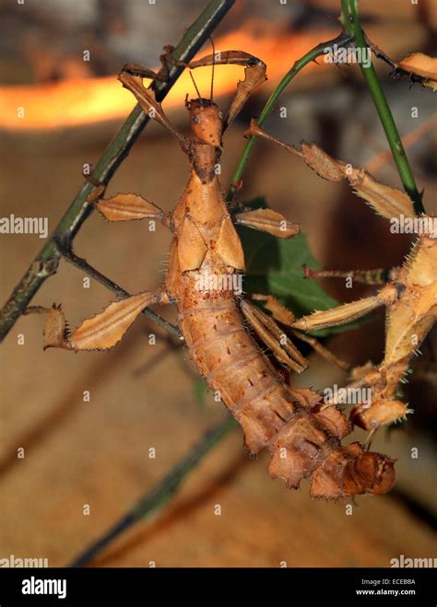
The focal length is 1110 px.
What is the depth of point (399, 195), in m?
0.266
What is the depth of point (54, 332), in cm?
28.2
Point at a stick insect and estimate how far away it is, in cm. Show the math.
Position in the image: (225, 309)
Endpoints: (125, 65), (313, 496)
Span in the image = sqrt((313 - 125)^2 + (496 - 65)^2) = 470 px
True span: about 11.0 cm
Distance from the camera = focal length * true span / span in the image = 1110 * 11.0 / 470 = 26.0 cm
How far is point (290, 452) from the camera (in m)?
0.251
